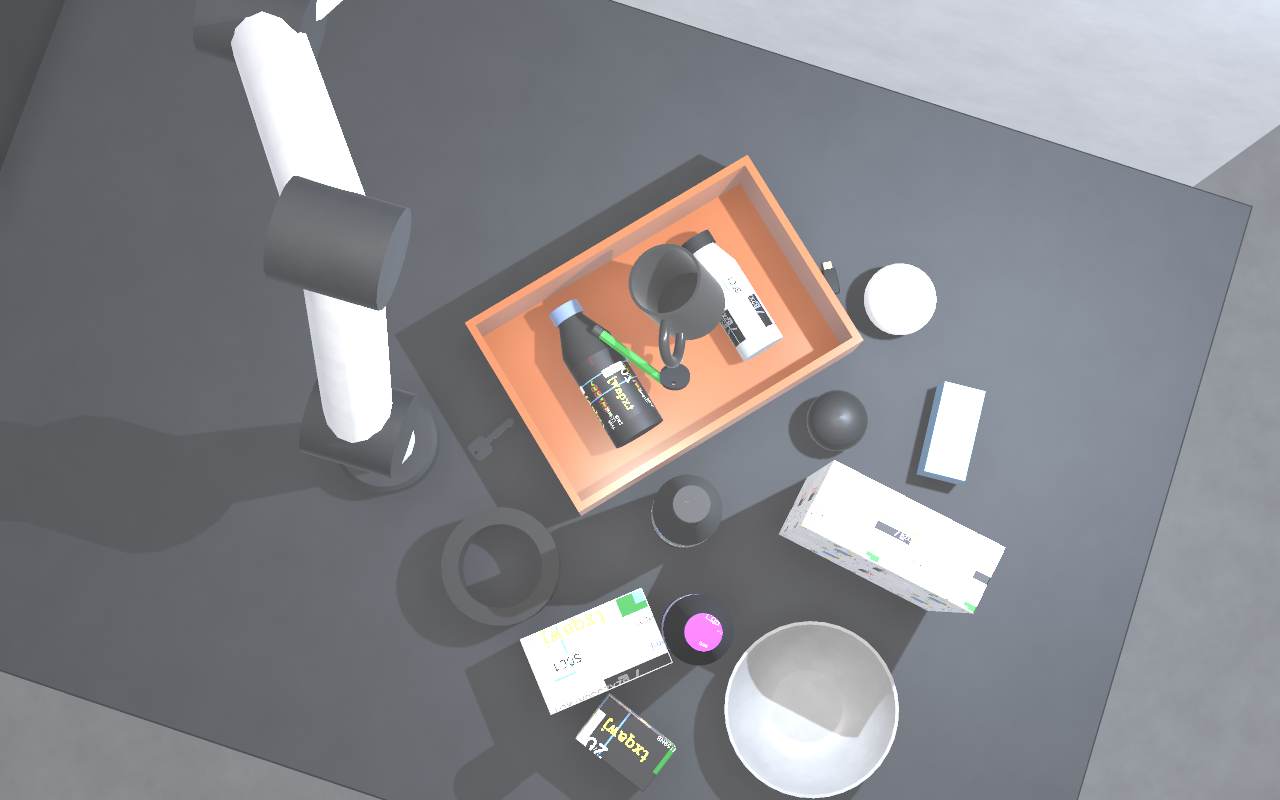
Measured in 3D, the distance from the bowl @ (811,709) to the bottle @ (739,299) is 38 cm.
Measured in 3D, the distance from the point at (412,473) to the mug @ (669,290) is 29 cm.
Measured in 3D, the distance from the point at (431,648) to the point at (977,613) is 51 cm.
